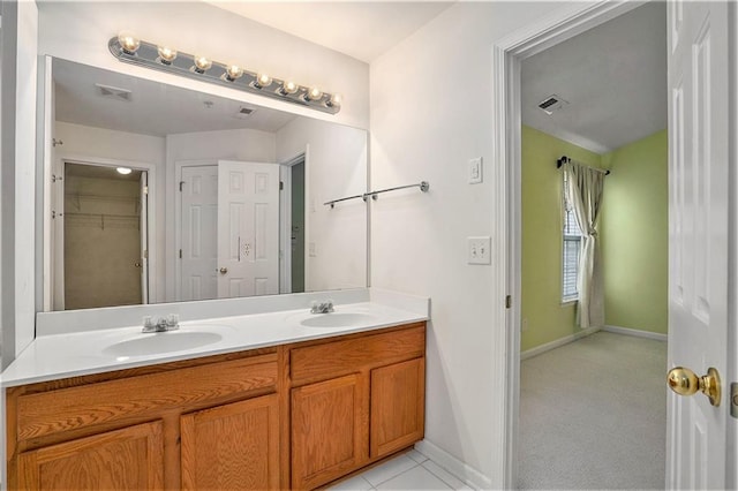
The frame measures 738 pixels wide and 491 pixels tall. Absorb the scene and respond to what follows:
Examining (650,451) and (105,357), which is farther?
(650,451)

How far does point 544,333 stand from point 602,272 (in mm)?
1474

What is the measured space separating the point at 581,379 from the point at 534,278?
3.41 ft

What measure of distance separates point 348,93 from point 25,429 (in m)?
2.16

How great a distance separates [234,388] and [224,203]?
3.36 ft

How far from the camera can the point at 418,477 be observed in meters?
1.72

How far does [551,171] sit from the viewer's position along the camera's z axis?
386 centimetres

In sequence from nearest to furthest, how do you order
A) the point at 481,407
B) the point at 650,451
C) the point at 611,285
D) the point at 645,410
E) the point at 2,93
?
the point at 2,93, the point at 481,407, the point at 650,451, the point at 645,410, the point at 611,285

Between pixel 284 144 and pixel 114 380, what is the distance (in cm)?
145

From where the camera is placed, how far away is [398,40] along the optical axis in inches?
82.4

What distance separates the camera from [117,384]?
1.14m

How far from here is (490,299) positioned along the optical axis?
5.25ft

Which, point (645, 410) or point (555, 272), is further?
point (555, 272)

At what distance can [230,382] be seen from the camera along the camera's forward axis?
1333 mm

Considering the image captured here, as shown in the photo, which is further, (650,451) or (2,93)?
(650,451)

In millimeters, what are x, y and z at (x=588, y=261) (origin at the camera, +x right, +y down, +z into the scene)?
(2724, 193, 4316)

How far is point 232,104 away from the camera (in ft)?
6.20

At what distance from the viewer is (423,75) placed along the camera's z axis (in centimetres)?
197

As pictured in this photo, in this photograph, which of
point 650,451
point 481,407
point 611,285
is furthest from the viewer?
point 611,285

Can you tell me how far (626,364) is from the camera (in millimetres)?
3404

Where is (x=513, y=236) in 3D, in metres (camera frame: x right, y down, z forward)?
(0.65, -0.04, 1.56)

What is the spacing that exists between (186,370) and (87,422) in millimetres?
299

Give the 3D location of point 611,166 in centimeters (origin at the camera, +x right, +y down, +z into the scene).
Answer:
(327, -106, 468)
